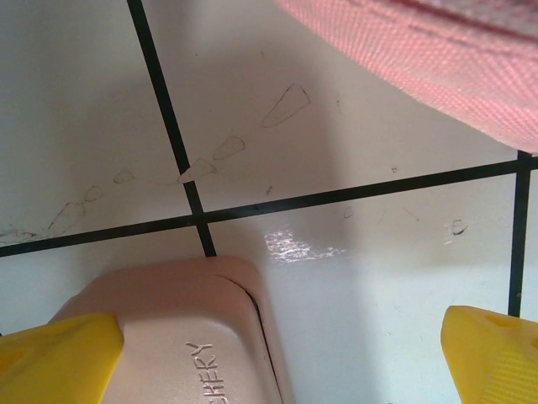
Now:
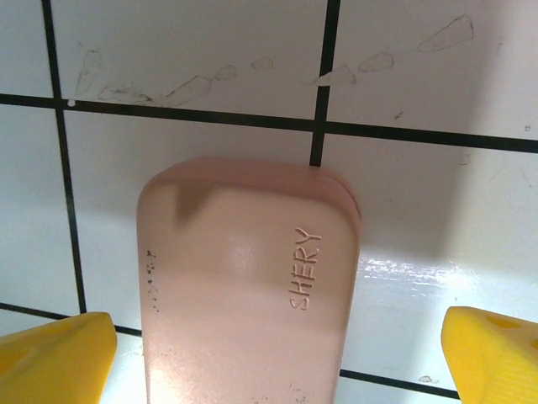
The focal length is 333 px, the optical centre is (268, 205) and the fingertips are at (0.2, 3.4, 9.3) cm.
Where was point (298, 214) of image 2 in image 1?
[181, 331]
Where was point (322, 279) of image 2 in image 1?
[230, 379]
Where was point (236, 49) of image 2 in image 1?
[93, 170]
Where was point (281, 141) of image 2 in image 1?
[170, 241]
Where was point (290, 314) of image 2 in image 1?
out of view
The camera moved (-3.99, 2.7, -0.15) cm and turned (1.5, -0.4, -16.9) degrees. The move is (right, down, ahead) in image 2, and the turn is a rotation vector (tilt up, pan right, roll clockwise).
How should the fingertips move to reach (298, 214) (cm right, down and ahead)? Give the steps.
Match in image 1: (181, 331)
Lens distortion: small
Without the rotation = (181, 331) rotated by (-1.5, 0.4, 16.9) degrees = (148, 310)
Shift in x = 148 - 298 = -150 px
Pixels from centre = 148 - 268 = -120 px
Depth = (focal length * move right - pixels from centre * move ahead) / shift = (333 * (-3.99) - (-120) * (-0.15)) / (-150) = (-1328.67 - 18) / (-150) = -1346.67 / (-150) = 9.0 cm
Right of the camera = (x - centre x) * depth / focal length = (298 - 268) * 9.0 / 333 = 0.8 cm
Down from the camera = (y - centre y) * depth / focal length = (214 - 205) * 9.0 / 333 = 0.2 cm
From the fingertips = (right, down, depth) - fingertips = (0.8, 0.2, 9.0) - (0.2, 3.4, 9.3) = (0.6, -3.2, -0.3) cm
Between the fingers? no
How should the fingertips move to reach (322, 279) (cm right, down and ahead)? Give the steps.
Match in image 1: (230, 379)
Lens distortion: small
Without the rotation = (230, 379) rotated by (-1.5, 0.4, 16.9) degrees = (181, 371)
Shift in x = 181 - 322 = -141 px
Pixels from centre = 181 - 268 = -87 px
Depth = (focal length * move right - pixels from centre * move ahead) / shift = (333 * (-3.99) - (-87) * (-0.15)) / (-141) = (-1328.67 - 13.05) / (-141) = -1341.72 / (-141) = 9.5 cm
Right of the camera = (x - centre x) * depth / focal length = (322 - 268) * 9.5 / 333 = 1.5 cm
Down from the camera = (y - centre y) * depth / focal length = (279 - 205) * 9.5 / 333 = 2.1 cm
From the fingertips = (right, down, depth) - fingertips = (1.5, 2.1, 9.5) - (0.2, 3.4, 9.3) = (1.3, -1.3, 0.2) cm
Between the fingers? maybe
